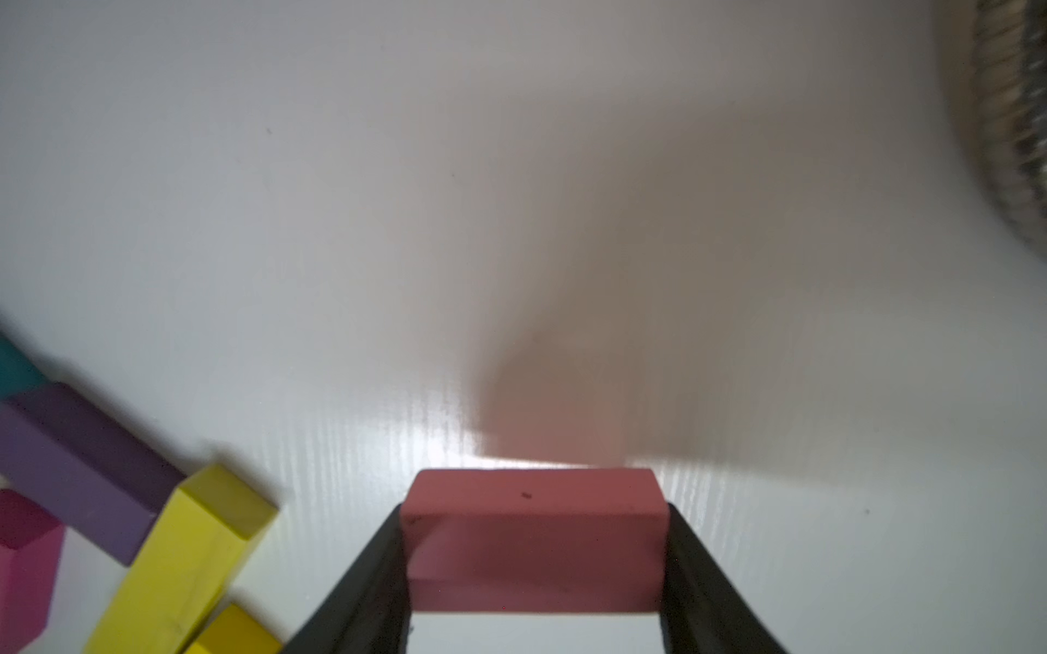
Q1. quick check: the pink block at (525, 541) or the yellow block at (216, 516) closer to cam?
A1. The pink block is nearer.

